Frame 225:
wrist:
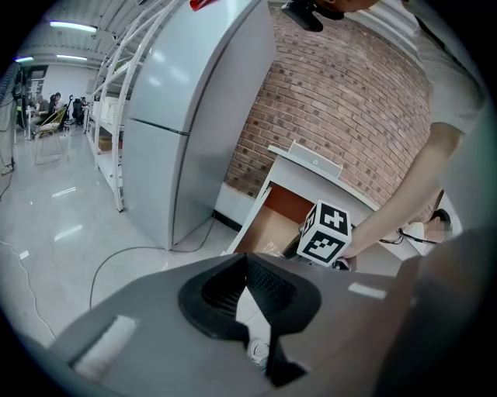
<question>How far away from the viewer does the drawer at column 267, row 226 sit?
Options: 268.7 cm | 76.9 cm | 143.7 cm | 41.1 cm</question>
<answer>41.1 cm</answer>
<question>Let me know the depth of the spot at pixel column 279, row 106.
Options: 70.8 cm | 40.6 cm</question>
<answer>70.8 cm</answer>
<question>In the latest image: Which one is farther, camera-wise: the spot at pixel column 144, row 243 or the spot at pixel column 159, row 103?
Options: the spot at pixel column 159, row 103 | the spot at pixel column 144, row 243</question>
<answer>the spot at pixel column 144, row 243</answer>
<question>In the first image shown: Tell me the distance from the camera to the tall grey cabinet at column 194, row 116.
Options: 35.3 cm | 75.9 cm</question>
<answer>35.3 cm</answer>
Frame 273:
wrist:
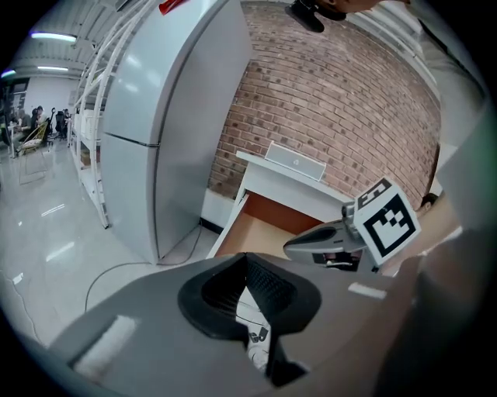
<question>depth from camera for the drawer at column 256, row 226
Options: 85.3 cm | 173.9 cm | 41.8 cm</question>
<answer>41.8 cm</answer>
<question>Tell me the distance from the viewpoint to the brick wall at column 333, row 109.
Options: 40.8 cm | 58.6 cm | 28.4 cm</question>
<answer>58.6 cm</answer>
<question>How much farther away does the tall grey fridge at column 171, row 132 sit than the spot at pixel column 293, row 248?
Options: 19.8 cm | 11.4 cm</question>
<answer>19.8 cm</answer>
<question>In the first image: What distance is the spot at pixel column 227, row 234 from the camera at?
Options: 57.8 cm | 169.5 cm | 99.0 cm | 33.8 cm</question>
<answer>99.0 cm</answer>
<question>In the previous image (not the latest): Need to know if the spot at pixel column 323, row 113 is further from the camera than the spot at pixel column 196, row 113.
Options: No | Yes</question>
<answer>Yes</answer>
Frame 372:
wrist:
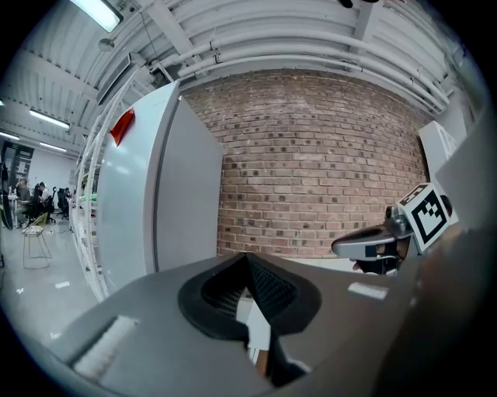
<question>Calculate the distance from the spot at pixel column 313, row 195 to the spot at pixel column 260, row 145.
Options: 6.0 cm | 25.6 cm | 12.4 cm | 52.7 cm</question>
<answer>52.7 cm</answer>
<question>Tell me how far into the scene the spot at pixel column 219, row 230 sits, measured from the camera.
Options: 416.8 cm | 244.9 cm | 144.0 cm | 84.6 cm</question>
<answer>84.6 cm</answer>
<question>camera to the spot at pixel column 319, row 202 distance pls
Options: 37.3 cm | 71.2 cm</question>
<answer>71.2 cm</answer>
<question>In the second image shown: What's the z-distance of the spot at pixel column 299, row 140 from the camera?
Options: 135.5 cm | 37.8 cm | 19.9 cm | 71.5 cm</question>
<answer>71.5 cm</answer>
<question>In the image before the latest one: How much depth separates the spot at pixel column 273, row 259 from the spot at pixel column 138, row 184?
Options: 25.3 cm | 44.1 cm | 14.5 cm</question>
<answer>25.3 cm</answer>
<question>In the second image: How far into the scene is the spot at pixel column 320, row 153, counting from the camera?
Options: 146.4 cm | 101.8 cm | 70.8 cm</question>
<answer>70.8 cm</answer>
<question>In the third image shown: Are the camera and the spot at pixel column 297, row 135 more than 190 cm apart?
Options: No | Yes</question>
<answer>No</answer>
